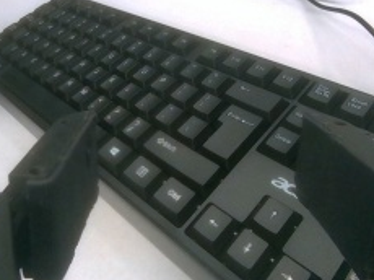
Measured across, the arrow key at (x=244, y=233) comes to 0.011 m.
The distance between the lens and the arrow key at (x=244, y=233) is 0.155 m.
